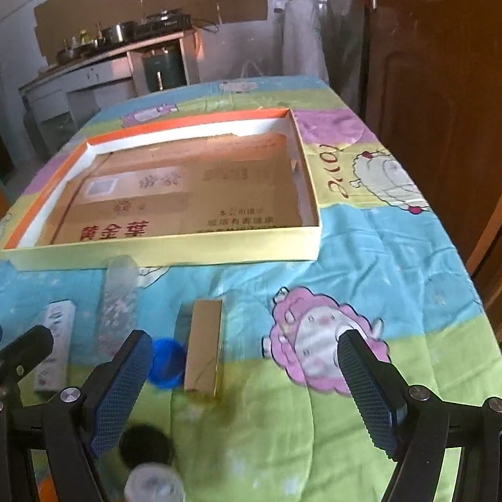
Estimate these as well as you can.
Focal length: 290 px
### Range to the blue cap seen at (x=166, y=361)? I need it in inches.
About 6.6 inches

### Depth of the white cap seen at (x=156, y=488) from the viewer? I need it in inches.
About 4.2 inches

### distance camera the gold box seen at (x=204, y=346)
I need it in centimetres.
About 15.8 centimetres

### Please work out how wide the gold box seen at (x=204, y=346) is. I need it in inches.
About 0.7 inches

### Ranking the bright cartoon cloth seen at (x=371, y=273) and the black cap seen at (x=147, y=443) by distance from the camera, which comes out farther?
The bright cartoon cloth

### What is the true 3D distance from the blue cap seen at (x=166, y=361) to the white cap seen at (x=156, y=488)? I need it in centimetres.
About 7.9 centimetres

